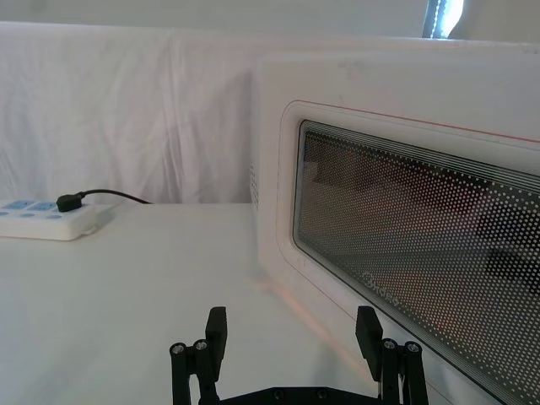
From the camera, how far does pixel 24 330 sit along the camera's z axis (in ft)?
1.019

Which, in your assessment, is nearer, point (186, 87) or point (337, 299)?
point (337, 299)

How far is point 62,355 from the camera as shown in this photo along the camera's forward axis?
0.284 m

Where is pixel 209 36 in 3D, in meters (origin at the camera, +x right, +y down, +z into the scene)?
(-0.112, -0.295, 0.590)

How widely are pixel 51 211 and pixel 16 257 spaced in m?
0.086

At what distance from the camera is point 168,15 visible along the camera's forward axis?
0.795 m

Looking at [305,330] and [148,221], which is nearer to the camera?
[305,330]

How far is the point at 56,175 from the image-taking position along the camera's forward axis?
0.634 meters

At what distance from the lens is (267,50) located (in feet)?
1.989

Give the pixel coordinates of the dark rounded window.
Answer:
(423,228)

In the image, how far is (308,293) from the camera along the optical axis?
0.320 metres

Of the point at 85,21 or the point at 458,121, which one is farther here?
the point at 85,21

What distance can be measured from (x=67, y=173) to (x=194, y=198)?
244 mm

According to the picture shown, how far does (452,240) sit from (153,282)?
321 mm

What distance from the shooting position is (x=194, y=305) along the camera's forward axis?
35.0 cm

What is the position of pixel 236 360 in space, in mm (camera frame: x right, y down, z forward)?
(-31, 135, 285)

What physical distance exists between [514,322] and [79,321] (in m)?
0.353

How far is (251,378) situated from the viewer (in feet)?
0.879
